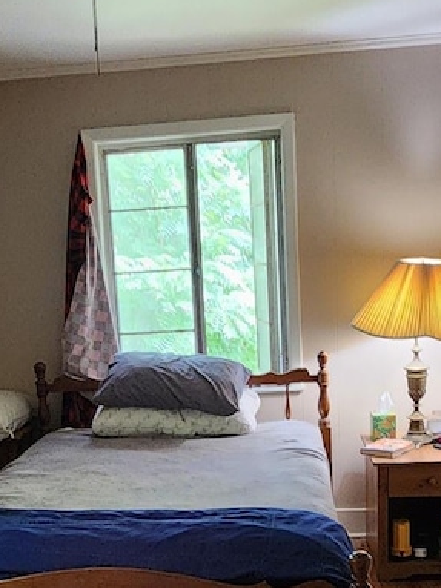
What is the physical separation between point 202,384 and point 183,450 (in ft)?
1.22

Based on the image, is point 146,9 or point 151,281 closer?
point 146,9

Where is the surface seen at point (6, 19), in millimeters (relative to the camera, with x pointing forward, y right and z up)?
(3301, -811, 1017)

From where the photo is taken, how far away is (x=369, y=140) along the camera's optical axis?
13.5 feet

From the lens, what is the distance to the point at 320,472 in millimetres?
3117

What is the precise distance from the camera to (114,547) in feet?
7.40

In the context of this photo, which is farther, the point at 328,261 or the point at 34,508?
the point at 328,261

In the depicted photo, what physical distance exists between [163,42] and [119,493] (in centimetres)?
204

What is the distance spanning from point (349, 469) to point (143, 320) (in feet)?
4.15

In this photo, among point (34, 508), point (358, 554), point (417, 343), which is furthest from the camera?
point (417, 343)

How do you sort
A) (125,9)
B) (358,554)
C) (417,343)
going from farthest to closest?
(417,343)
(125,9)
(358,554)

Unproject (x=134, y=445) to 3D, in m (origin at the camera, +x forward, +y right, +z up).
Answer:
(3.50, -0.37, -0.65)

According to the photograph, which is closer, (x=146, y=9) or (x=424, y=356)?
(x=146, y=9)

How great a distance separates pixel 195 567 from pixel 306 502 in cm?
56

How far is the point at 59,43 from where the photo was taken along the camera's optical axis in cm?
371

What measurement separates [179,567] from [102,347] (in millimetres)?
1990

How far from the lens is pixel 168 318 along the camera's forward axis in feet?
13.8

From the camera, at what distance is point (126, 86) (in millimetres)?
4177

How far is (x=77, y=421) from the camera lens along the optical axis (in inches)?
161

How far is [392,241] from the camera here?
412 cm

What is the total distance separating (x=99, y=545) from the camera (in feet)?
7.43

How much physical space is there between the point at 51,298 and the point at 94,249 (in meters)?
0.34

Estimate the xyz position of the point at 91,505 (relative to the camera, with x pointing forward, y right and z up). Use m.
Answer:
(2.66, -0.42, -0.70)
